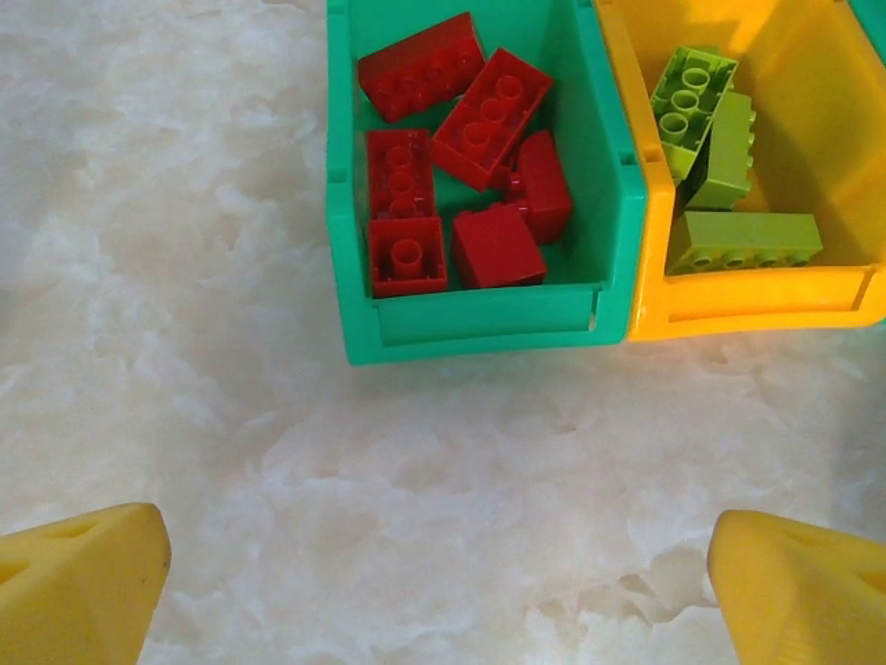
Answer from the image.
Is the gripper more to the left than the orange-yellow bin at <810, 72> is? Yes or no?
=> yes
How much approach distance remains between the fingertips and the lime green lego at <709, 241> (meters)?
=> ~0.176 metres
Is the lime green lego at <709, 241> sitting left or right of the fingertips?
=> right
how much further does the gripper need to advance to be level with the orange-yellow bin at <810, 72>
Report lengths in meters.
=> ~0.227 metres
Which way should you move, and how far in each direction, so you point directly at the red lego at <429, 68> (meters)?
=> 0.005 metres to the left, 0.074 metres up
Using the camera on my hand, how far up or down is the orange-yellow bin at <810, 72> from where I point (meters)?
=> 0.072 metres up
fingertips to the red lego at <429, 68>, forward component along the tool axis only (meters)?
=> ~0.235 metres
